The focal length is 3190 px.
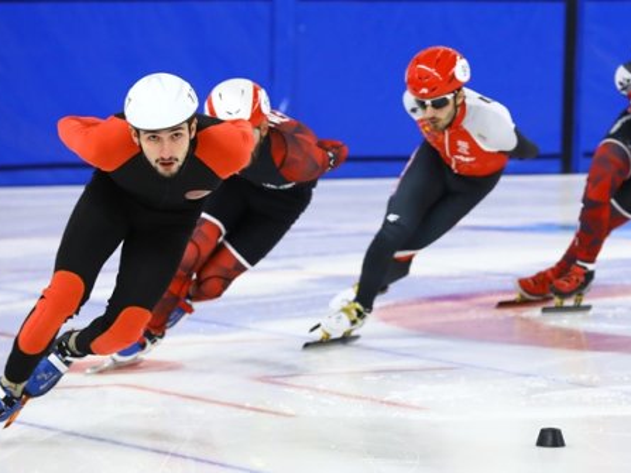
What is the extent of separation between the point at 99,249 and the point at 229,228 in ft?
11.1

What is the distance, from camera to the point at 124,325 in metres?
11.0

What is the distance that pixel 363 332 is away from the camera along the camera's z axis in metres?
15.2

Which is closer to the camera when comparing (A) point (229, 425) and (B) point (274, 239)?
(A) point (229, 425)

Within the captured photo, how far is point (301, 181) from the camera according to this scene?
13703mm

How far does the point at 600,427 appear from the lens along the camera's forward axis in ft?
36.2

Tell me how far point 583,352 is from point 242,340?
69.5 inches

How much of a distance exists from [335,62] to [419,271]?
13.1 metres

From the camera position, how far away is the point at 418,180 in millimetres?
14859

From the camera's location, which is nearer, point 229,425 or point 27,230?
point 229,425

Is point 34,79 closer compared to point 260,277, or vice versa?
point 260,277

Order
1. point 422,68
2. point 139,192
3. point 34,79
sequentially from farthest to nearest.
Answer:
point 34,79 > point 422,68 > point 139,192

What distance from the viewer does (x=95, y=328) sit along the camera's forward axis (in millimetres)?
11086

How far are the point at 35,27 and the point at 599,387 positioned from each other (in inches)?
713

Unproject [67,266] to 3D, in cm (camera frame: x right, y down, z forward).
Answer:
(-83, 10, 1066)

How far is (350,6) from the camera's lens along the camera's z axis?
3222cm

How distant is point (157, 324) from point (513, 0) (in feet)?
66.2

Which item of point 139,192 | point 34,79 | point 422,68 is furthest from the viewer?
point 34,79

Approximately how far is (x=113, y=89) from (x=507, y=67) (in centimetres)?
493

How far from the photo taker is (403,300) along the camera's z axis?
56.6ft

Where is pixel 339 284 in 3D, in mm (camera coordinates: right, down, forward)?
(138, 275, 18297)

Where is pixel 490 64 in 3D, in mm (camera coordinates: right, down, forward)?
(1822, -1792, 33187)

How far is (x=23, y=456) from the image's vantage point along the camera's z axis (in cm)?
1054
